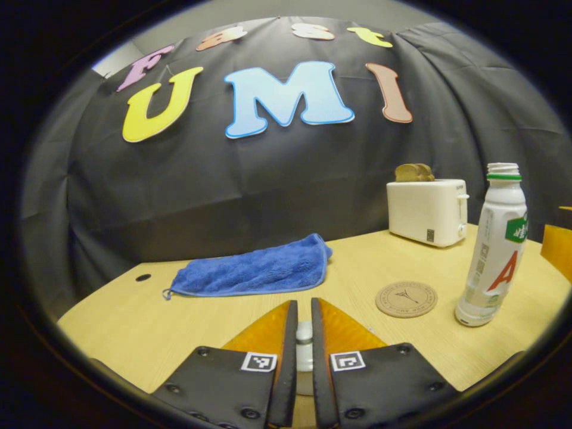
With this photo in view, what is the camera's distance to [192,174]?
530 mm

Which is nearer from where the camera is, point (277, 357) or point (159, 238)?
point (277, 357)

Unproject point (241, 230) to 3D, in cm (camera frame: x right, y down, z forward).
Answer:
(-13.6, 5.3, 56.7)

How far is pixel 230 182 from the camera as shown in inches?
21.33

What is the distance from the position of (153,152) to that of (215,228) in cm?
37.6

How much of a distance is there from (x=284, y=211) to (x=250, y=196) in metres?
0.11

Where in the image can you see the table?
[157, 322]

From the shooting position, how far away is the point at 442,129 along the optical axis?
50.6 cm

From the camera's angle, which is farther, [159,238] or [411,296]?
[159,238]

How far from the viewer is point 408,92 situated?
0.51m

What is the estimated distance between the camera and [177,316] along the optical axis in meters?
0.25

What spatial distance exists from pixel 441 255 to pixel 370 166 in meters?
0.37

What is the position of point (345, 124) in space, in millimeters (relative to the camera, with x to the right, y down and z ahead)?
(181, -326, 525)

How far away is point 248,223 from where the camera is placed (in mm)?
564

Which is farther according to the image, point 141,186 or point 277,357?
point 141,186

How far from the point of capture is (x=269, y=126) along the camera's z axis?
20.63 inches

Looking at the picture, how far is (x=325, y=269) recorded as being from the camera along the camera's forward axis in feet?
1.15

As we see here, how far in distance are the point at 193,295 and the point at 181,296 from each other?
3.5 centimetres
